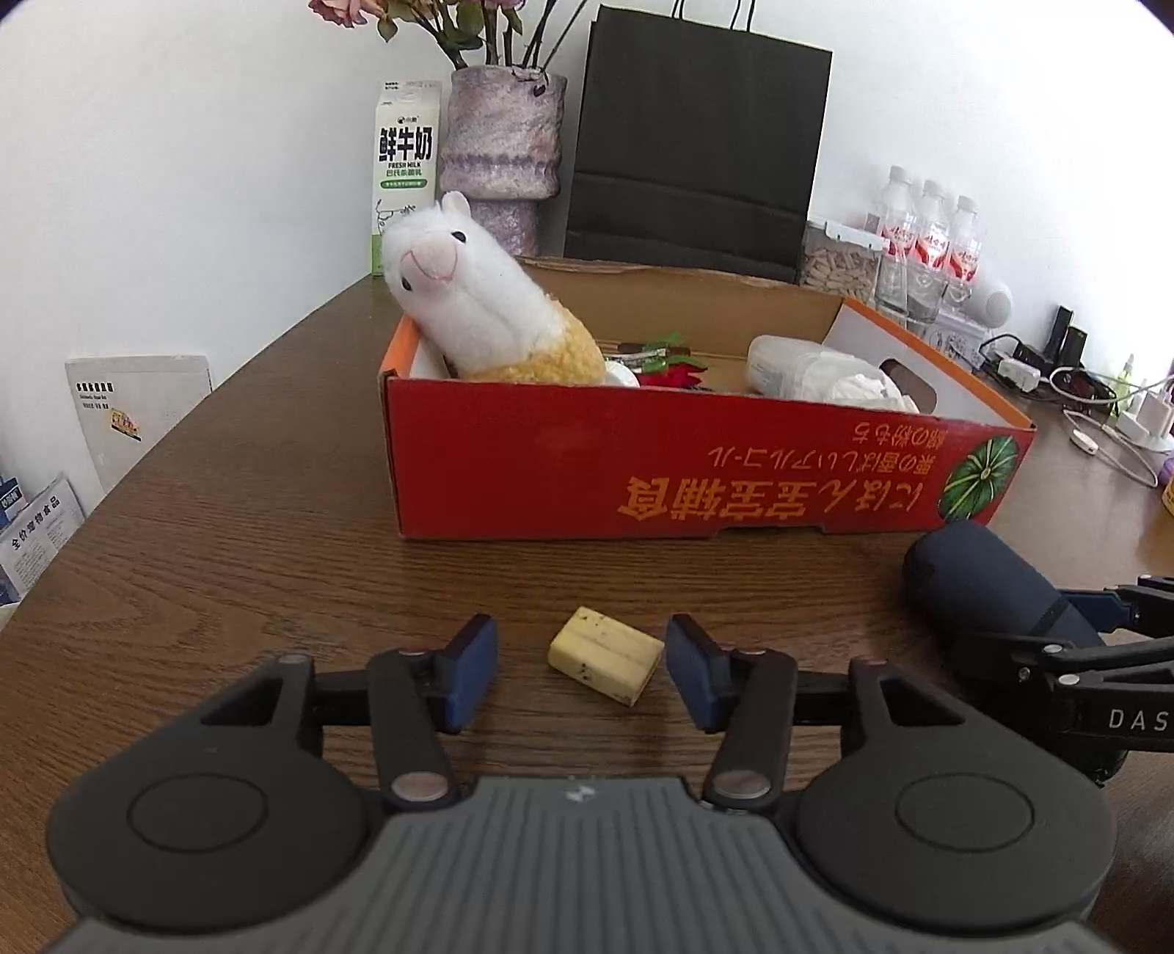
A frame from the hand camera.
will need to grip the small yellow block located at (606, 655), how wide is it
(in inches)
About 1.3 in.
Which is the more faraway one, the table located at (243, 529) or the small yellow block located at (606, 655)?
Farther: the table
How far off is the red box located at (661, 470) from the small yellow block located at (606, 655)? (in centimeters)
It comes to 7.5 cm.
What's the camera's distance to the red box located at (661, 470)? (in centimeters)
20.5 cm from the camera.
